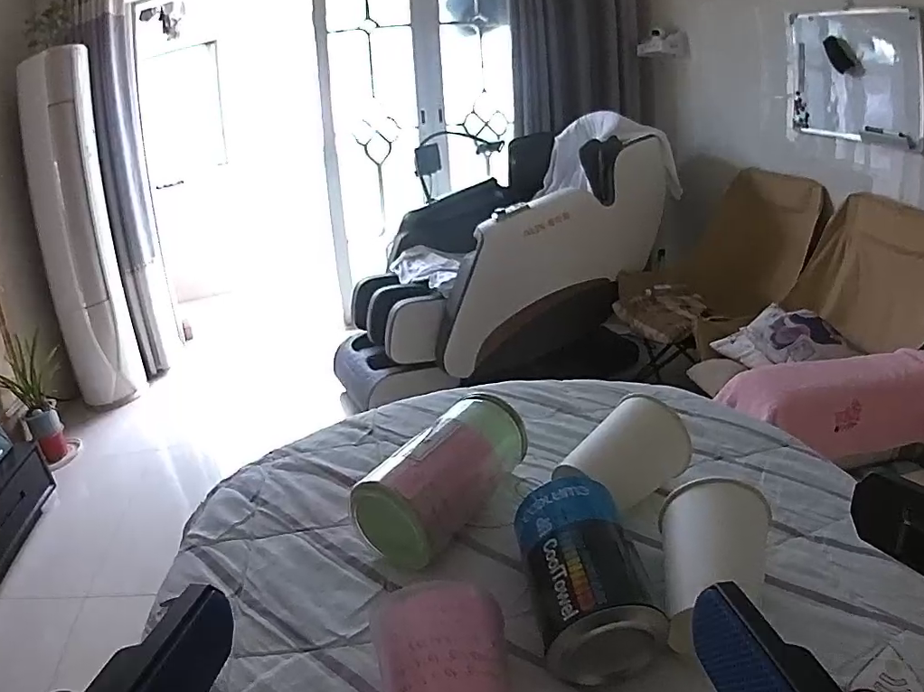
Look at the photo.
Counting pixel rows from the top of the image, which of the white paper cup @ x=714, y=523 or the pink cup @ x=438, y=632 has the lower row index?
1: the pink cup
2: the white paper cup
Answer: 2
Suppose the white paper cup @ x=714, y=523 is centered in the frame; which way should the camera turn to center the pink cup @ x=438, y=632 instead, right or left?
1: right
2: left
Answer: 2
